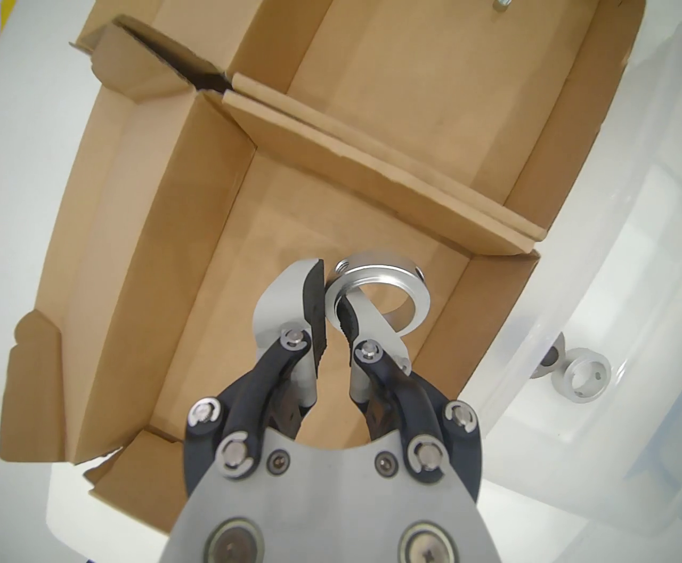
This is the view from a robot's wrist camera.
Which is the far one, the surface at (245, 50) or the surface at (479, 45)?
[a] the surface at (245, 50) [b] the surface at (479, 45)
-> [b]
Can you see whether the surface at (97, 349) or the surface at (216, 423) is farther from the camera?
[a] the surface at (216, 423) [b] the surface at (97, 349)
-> [b]
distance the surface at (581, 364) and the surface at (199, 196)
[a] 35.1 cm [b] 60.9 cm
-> [a]
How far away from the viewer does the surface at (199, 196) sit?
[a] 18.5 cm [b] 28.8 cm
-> [a]
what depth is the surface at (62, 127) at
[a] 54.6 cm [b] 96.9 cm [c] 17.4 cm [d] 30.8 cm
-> [d]
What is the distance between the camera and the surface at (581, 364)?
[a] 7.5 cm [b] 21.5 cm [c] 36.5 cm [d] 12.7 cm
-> [b]
